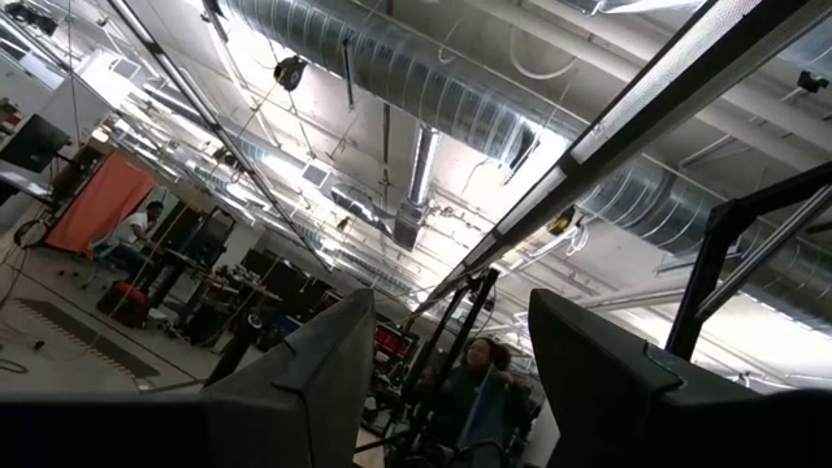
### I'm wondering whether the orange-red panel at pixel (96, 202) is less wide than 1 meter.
Yes

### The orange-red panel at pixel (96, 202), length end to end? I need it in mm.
About 1291 millimeters

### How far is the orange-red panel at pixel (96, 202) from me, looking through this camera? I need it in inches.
About 204.2 inches

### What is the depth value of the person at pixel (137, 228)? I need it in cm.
About 522.2 centimeters

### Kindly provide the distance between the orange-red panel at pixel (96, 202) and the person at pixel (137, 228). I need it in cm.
About 58.3 centimeters

